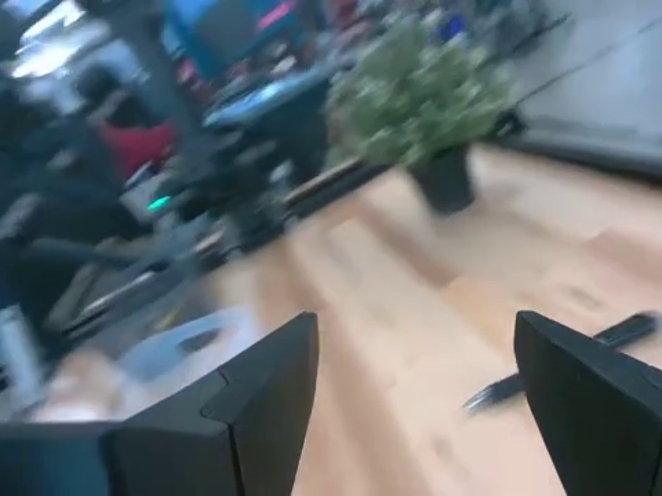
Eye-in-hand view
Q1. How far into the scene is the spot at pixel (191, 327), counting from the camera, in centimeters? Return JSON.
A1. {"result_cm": 43.2}

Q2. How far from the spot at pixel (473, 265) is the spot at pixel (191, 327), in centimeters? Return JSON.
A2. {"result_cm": 27.6}

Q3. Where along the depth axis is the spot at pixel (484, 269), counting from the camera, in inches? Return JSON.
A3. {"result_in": 16.3}

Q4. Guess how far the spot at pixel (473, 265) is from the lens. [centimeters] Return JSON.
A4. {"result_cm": 42.8}

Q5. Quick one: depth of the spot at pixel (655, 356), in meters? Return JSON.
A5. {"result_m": 0.259}

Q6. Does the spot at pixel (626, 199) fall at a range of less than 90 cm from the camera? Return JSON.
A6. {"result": true}

